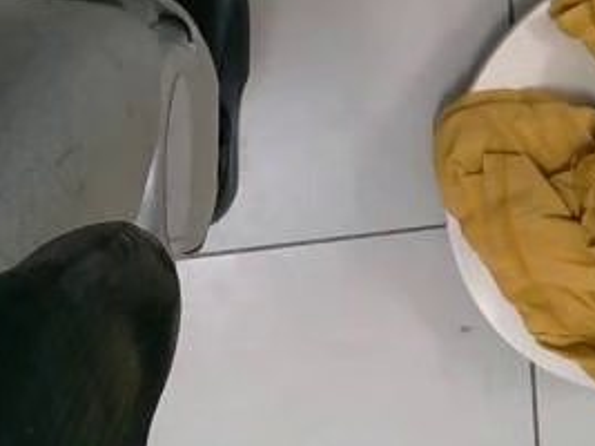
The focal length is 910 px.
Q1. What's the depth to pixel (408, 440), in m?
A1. It's 0.704 m away.

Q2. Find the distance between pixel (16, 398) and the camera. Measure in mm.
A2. 71 mm.

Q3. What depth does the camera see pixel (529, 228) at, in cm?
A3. The camera is 56.6 cm from pixel (529, 228).

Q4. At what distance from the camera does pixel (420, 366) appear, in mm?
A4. Roughly 684 mm.

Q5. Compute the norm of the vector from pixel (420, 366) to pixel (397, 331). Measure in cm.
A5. That's roughly 3.4 cm.

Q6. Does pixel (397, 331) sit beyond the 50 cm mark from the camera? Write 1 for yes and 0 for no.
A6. 1

